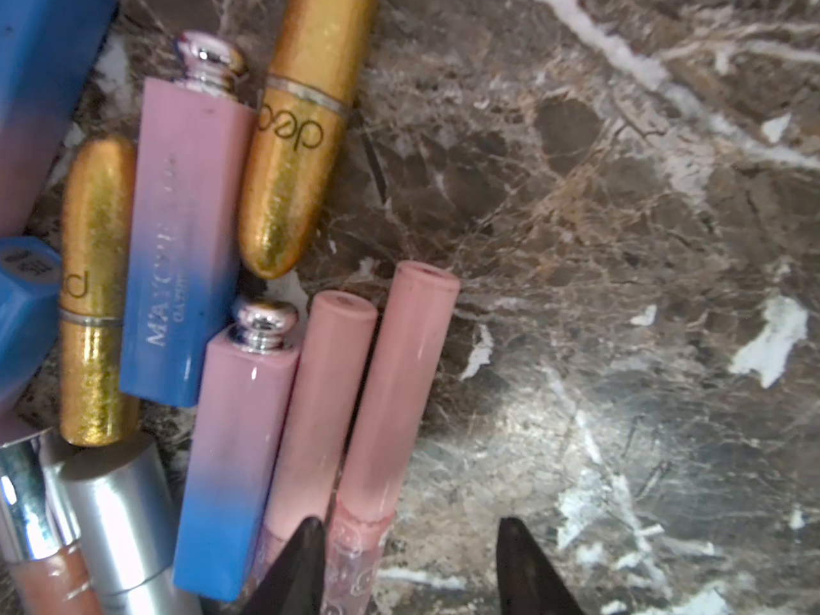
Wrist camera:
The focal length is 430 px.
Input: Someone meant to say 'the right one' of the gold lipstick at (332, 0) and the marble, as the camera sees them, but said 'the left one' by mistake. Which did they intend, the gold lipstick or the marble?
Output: the marble
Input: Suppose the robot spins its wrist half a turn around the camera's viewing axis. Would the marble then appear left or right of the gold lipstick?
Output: left
